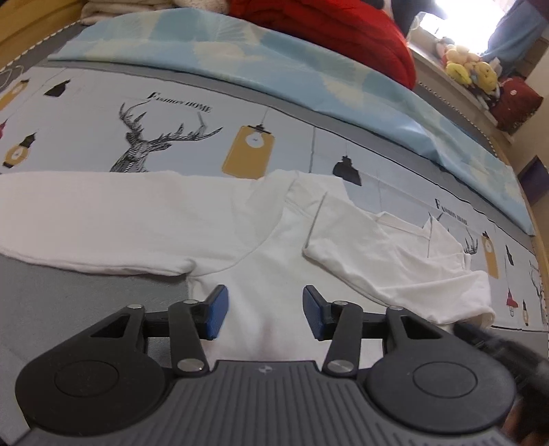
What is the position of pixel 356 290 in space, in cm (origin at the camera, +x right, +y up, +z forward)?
(11.3, -7.5, 30.7)

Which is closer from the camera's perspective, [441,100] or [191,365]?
[191,365]

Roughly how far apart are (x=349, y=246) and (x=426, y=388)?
11.60 inches

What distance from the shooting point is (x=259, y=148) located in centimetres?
38.4

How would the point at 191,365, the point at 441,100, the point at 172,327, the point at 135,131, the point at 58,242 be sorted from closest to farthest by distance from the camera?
1. the point at 191,365
2. the point at 172,327
3. the point at 58,242
4. the point at 135,131
5. the point at 441,100

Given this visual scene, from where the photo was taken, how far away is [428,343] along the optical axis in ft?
0.209

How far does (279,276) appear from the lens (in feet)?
0.954

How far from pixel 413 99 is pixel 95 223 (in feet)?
2.585

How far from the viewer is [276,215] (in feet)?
1.075

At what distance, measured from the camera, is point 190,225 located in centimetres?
29.0

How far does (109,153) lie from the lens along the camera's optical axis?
0.998 feet

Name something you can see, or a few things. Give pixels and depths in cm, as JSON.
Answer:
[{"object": "white shirt", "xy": [260, 268], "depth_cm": 28.9}, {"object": "folded blue cloth", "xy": [240, 58], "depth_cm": 47.9}, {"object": "printed bed sheet", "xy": [205, 130], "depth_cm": 37.2}, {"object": "red blanket", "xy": [326, 31], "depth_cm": 49.0}]

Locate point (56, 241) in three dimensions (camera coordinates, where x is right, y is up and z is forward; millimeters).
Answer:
(-249, -11, 226)

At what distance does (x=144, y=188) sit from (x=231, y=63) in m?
0.360

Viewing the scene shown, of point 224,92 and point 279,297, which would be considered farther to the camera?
point 224,92

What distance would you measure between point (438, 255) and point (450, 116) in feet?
2.836

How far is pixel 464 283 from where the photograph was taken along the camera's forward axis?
35.0 centimetres

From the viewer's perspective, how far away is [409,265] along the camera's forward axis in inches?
14.02
